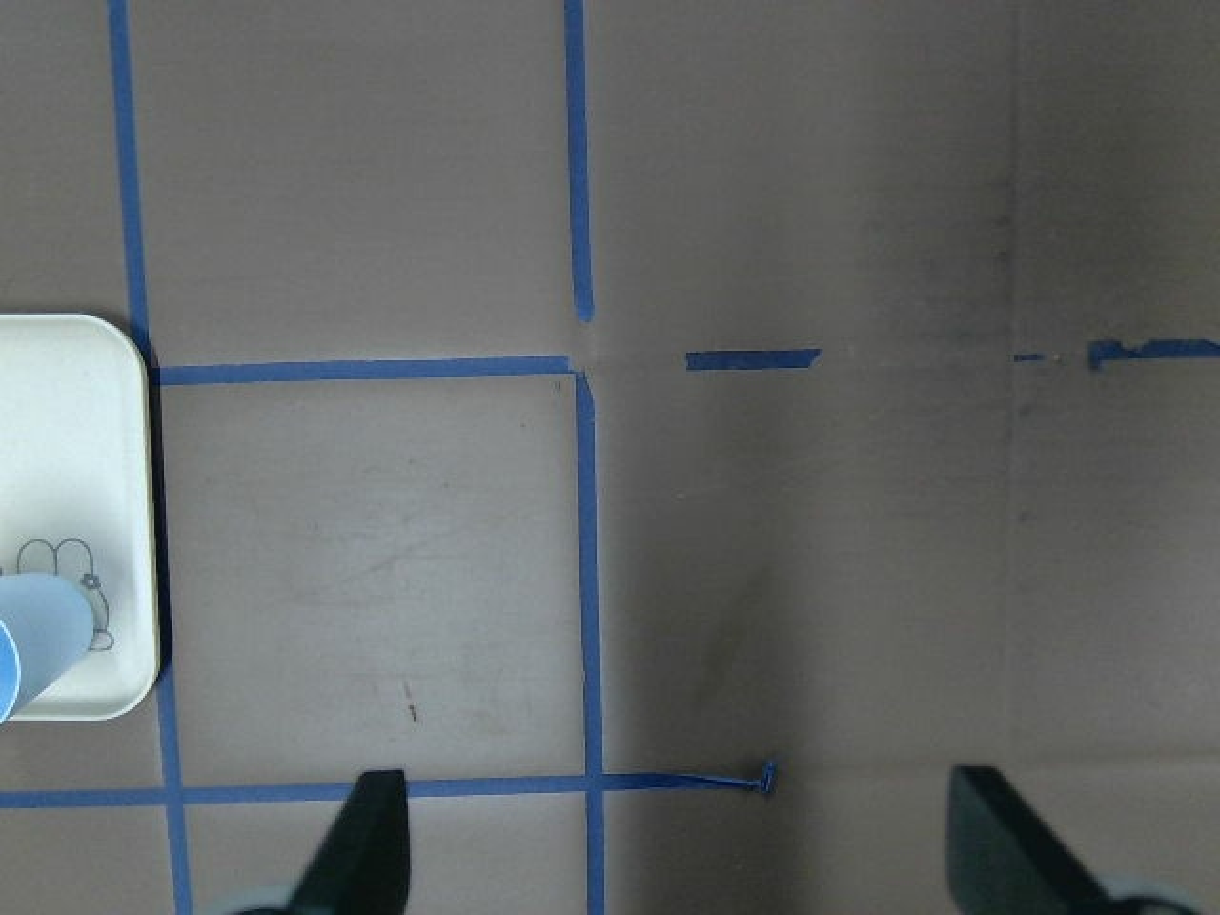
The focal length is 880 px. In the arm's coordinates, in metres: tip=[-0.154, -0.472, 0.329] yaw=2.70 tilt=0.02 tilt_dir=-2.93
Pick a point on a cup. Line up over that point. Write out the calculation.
Cup: pixel (44, 610)
Going straight down, the gripper lands at: (628, 507)
Error right in the image ≈ -0.298 m
Error up in the image ≈ -0.043 m
Image right, in the arm's axes = (cos(yaw), sin(yaw)) = (cos(2.70), sin(2.70)) = (-0.904, 0.427)
Image up, in the arm's axes = (-sin(yaw), cos(yaw)) = (-0.427, -0.904)
Move = error right * image right + error up * image up = -0.298 * (-0.904, 0.427) + (-0.043) * (-0.427, -0.904) = (0.288, -0.088) m
Goal = tip + move = (-0.154, -0.472) + (0.288, -0.088) = (0.134, -0.560) m
Distance to move = sqrt(0.288^2 + (-0.088)^2) = 0.301 m
Lined up before the move (within 0.02 m)? 0.301 >= 0.02, so no
